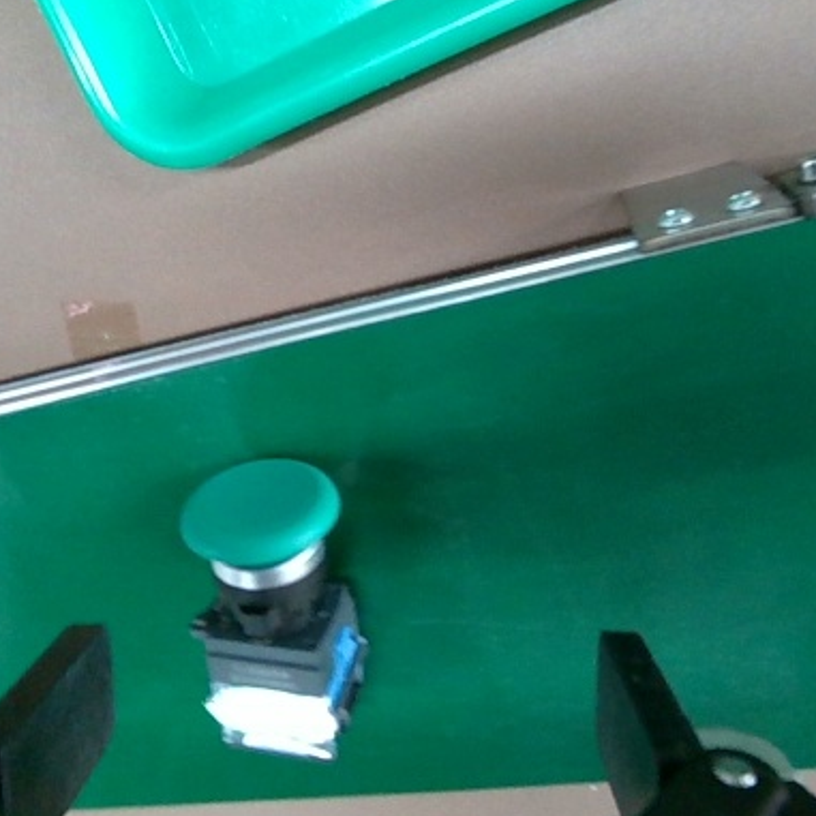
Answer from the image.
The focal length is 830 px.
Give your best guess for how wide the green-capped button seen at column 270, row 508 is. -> 3.8 centimetres
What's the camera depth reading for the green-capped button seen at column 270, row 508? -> 20.4 centimetres
